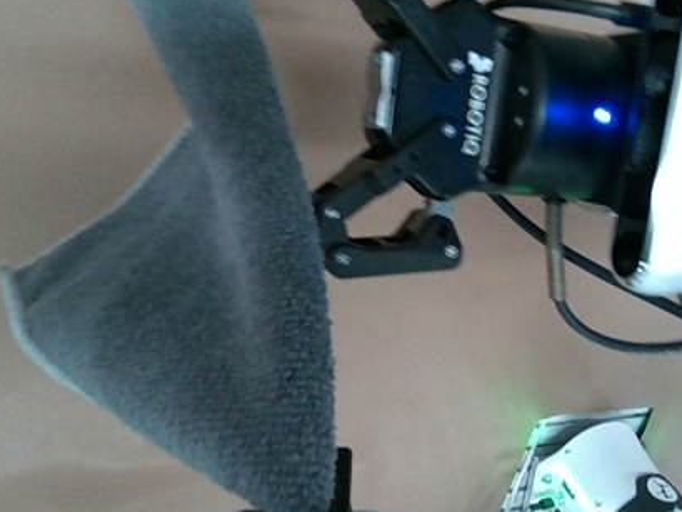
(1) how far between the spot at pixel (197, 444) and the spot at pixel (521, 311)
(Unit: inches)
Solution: 25.2 inches
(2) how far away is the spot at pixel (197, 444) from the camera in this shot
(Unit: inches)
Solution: 5.5 inches
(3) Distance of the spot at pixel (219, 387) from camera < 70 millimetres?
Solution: no
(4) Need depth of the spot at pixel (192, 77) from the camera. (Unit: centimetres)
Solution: 19.7 centimetres
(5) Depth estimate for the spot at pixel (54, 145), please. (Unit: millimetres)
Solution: 490 millimetres
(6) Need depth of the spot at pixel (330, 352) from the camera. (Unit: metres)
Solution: 0.140 metres
